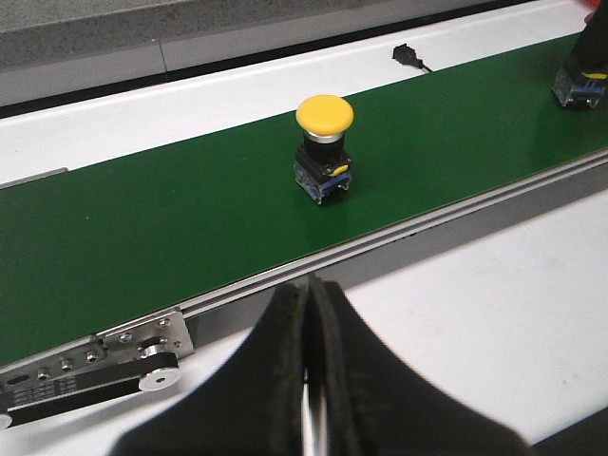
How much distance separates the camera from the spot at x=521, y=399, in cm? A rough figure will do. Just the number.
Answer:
33
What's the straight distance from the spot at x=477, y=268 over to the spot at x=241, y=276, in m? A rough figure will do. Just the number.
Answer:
0.21
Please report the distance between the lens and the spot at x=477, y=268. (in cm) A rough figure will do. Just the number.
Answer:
40
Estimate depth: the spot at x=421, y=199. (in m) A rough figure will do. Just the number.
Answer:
0.35
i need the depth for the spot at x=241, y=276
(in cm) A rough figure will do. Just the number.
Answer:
31
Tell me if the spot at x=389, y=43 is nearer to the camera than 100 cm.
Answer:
Yep
